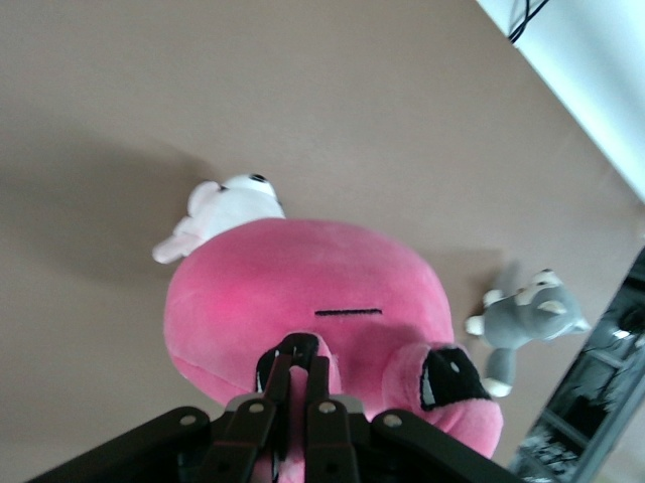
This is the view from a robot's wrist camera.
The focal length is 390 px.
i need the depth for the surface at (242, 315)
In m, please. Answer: 0.191 metres.
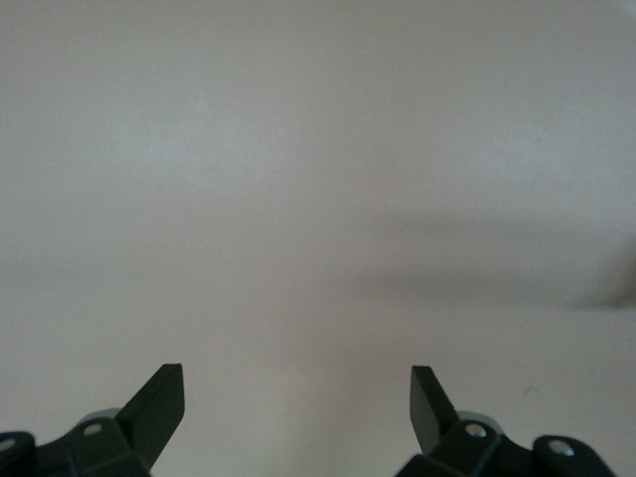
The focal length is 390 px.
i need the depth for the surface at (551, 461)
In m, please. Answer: 0.091 metres.
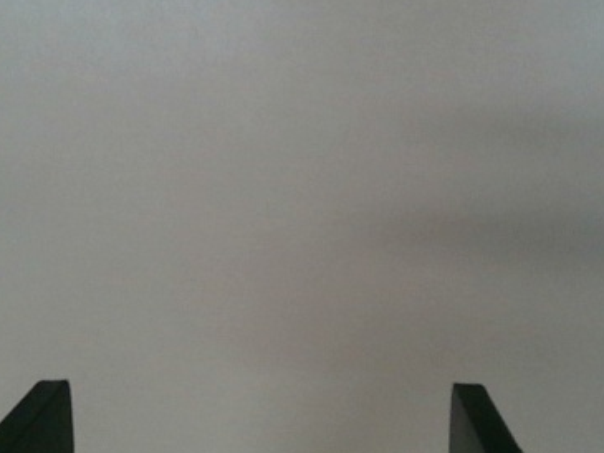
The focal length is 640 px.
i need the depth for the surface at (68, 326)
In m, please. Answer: 0.643 metres.
